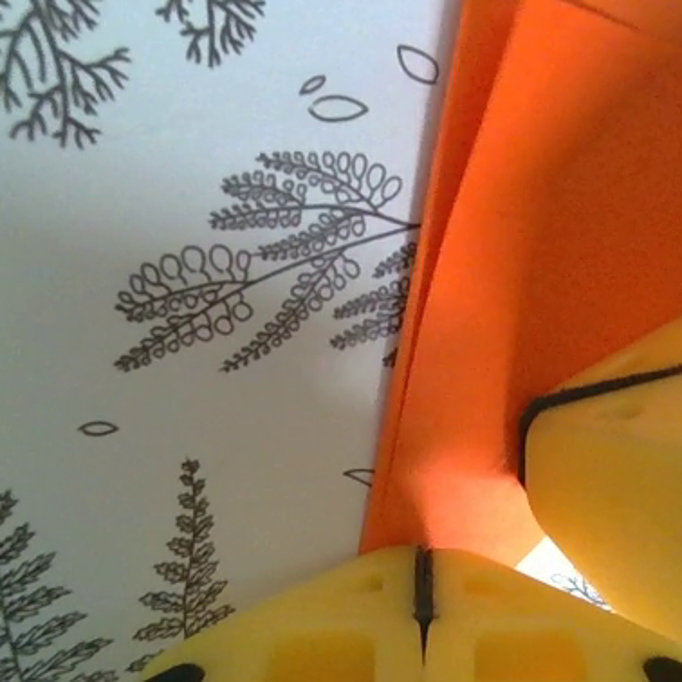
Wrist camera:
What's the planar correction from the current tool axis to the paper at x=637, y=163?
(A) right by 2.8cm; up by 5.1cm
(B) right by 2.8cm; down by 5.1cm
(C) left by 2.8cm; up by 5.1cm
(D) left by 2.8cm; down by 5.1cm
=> (A) right by 2.8cm; up by 5.1cm
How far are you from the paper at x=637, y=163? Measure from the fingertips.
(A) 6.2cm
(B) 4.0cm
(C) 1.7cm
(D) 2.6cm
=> (A) 6.2cm
